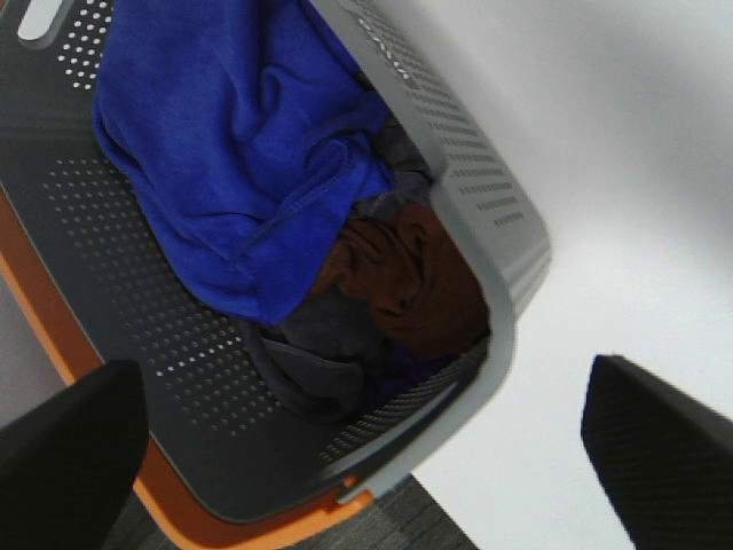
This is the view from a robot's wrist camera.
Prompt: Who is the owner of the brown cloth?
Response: The owner of the brown cloth cannot be determined from the photo.

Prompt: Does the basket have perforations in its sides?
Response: Yes, it does.

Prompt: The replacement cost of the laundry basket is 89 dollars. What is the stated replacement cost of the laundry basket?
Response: The stated replacement cost of the laundry basket is 89 dollars.

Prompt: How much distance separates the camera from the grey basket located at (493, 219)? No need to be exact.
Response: 287 mm

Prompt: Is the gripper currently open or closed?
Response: The gripper is open.

